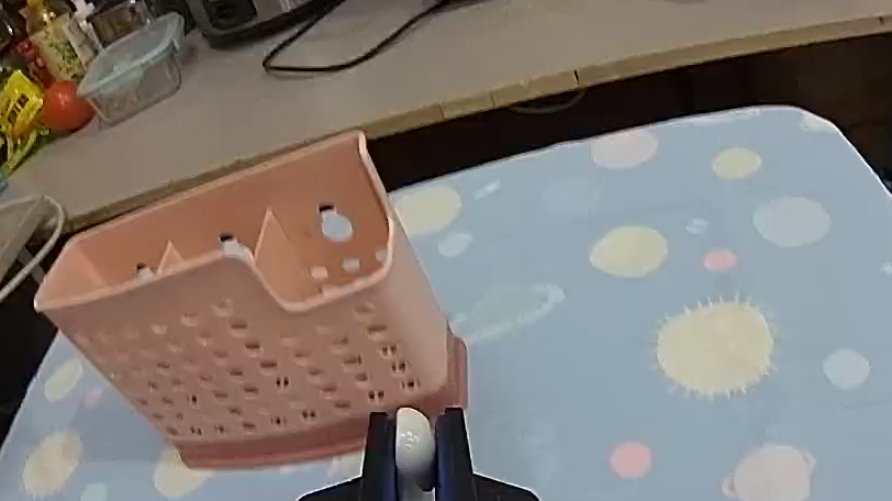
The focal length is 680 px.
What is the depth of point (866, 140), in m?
0.670
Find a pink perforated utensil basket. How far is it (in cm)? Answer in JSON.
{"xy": [261, 309], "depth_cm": 29.3}
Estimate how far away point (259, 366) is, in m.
0.320
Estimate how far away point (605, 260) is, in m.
0.397
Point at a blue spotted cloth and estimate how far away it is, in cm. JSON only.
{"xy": [726, 364], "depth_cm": 31.2}
